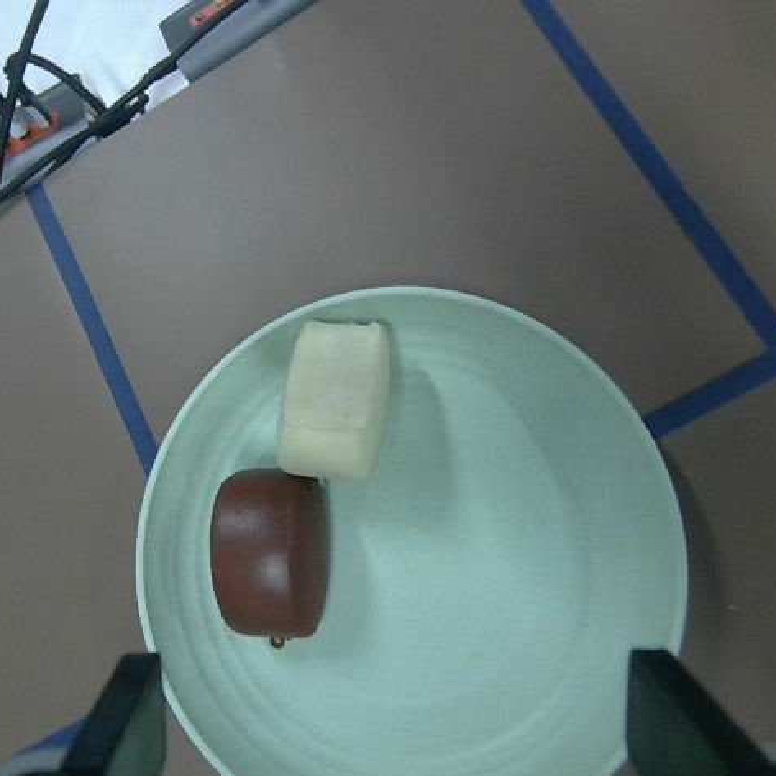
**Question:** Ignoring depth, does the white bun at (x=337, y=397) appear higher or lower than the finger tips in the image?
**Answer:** higher

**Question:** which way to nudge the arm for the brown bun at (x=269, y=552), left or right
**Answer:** left

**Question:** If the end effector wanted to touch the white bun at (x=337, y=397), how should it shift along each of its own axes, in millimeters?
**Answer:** left by 10, up by 46, forward by 111

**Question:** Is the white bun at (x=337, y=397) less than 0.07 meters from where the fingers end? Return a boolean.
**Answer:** false

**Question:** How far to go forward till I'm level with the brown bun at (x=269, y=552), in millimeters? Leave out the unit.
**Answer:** 106

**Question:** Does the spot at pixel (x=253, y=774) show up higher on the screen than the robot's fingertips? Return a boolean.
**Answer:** false

